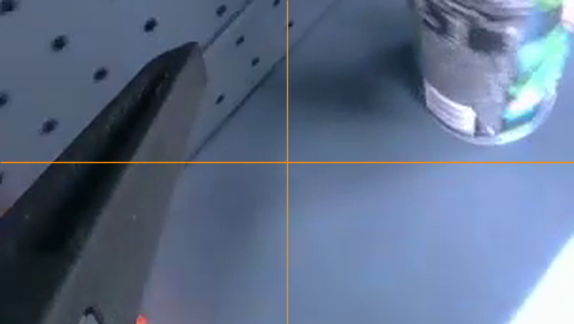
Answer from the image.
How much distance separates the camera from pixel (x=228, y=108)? 308 mm.
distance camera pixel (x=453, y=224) 272 mm.
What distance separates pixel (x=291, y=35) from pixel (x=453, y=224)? 122 mm.
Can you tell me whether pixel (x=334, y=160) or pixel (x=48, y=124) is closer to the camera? Pixel (x=48, y=124).
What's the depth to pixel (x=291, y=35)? 309 mm.
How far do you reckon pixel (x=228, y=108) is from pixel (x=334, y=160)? 58 mm.
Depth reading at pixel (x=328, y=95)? 303 mm.
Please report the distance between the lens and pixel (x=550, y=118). 275 mm.
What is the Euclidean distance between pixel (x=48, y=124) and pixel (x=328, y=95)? 123 mm.
